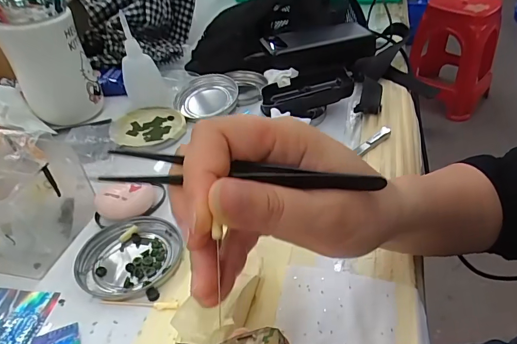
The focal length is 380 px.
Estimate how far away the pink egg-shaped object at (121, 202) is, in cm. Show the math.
Edges: (94, 205), (155, 196)
True size: about 5.5 cm
Size in the image = sqrt((155 - 94)^2 + (205 - 196)^2) = 62 px
Distance = focal length * true size / size in the image = 380 * 5.5 / 62 = 33.7 cm
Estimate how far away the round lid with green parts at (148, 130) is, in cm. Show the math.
Edges: (109, 128), (187, 127)
True size: about 8.9 cm
Size in the image = sqrt((187 - 109)^2 + (128 - 127)^2) = 78 px
Distance = focal length * true size / size in the image = 380 * 8.9 / 78 = 43.4 cm
